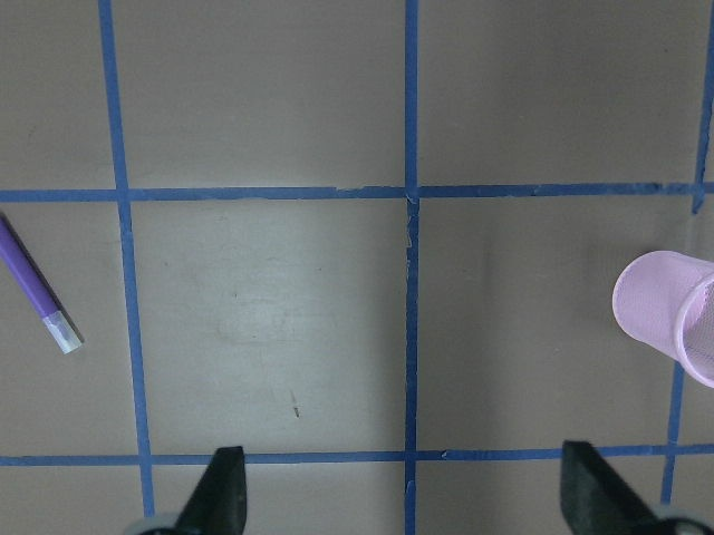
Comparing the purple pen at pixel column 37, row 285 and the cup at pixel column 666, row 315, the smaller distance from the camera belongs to the cup.
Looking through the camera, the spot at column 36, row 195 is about 430 mm away.
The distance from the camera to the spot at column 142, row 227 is 436 mm.
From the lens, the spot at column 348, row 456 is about 474 mm away.
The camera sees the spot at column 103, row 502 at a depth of 478 mm.
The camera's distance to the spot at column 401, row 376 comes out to 461 mm.
